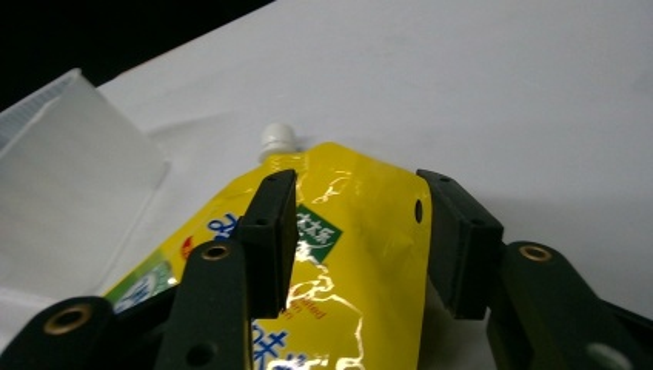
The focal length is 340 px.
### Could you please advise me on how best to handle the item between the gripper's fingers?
Please grip it gently but securely, as it is flexible and squeezing too hard could force out anything inside.

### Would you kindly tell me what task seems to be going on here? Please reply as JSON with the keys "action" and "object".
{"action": "grasping", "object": "yellow pouch"}

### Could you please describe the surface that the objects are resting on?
The objects are resting on a plain, pale surface that looks white or light grey.

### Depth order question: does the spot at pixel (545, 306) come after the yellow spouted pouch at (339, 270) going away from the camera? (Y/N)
N

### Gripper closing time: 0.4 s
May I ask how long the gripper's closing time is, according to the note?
It is 0.4 s.

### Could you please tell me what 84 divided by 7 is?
84 divided by 7 is 12.

